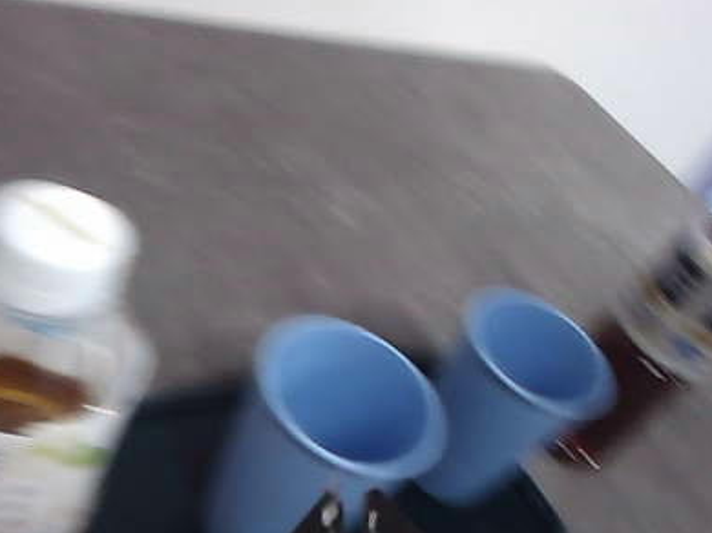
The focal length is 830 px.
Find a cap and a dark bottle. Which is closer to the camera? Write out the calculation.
Cap: at (53, 249), depth: about 19.0 cm
Dark bottle: at (670, 327), depth: about 48.5 cm
Depths: 19.0 < 48.5
Answer: cap
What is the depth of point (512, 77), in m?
1.041
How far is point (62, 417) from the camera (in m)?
0.210
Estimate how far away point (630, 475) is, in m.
0.577
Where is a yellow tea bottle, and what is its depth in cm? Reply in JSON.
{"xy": [13, 364], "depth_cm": 20.3}
